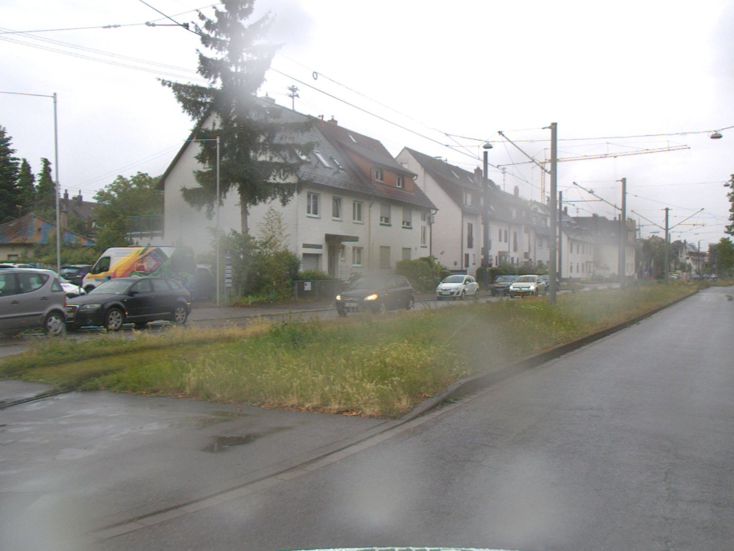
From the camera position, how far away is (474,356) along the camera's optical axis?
10323 millimetres

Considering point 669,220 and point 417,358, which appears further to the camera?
point 669,220

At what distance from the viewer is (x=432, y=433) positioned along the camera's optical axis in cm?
701

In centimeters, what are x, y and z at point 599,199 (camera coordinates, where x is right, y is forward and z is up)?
(1459, 4649, 452)

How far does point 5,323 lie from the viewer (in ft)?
56.0

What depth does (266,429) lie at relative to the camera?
852 centimetres

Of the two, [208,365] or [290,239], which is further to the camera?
[290,239]

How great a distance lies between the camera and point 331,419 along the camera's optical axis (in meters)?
7.61

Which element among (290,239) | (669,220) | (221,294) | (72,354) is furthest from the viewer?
(669,220)

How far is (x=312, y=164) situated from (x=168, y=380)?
37090mm

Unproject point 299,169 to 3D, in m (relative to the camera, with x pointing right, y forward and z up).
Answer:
(-3.43, 37.67, 5.08)

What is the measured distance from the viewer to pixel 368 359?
32.2 feet

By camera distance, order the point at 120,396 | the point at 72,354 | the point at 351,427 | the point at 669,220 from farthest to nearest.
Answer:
the point at 669,220, the point at 72,354, the point at 120,396, the point at 351,427

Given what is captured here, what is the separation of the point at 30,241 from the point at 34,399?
1925 inches

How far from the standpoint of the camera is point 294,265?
41.0m

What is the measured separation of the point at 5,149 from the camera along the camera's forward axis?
6215 centimetres

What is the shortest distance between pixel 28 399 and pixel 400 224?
4745 cm

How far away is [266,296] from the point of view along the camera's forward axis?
34665 millimetres

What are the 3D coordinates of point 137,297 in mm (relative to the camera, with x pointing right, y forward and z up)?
(-6365, 20708, -586)

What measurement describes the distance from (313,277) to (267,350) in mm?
30360

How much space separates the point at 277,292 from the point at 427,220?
26962mm

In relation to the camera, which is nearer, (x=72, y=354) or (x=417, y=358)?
(x=417, y=358)

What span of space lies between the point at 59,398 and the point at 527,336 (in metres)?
7.60
